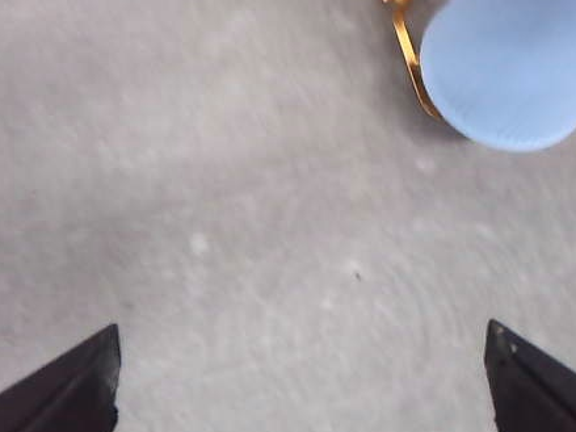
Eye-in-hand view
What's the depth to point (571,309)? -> About 30.5 cm.
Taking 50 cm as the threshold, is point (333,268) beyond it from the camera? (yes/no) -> No.
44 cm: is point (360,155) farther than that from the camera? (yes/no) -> No.
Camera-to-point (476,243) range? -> About 30.8 cm.
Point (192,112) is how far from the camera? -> It's roughly 31.0 cm from the lens.
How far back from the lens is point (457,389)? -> 29.2 cm or so.
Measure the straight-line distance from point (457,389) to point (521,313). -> It's about 5.2 cm.
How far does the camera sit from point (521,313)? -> Looks like 30.2 cm.
